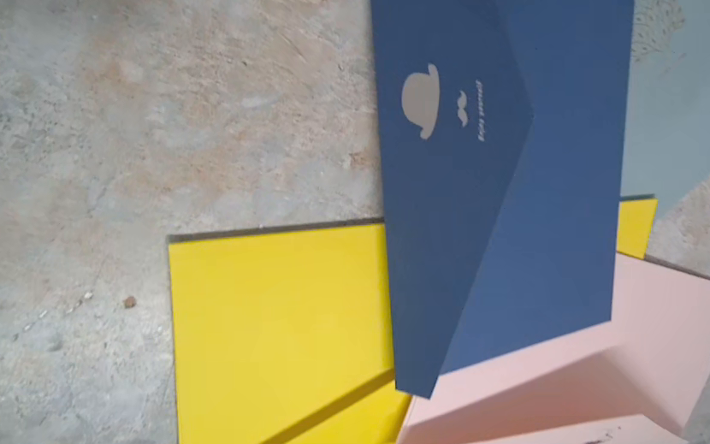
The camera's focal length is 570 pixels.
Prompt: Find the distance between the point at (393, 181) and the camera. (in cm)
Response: Roughly 20.4 centimetres.

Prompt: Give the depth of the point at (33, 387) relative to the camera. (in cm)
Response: Roughly 19.6 centimetres.

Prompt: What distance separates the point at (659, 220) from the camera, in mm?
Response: Roughly 272 millimetres.

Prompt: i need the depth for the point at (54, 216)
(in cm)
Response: Roughly 17.8 centimetres.

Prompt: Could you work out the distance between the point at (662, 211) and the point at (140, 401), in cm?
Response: Roughly 24.2 centimetres.

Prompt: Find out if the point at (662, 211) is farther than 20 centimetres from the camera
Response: Yes.

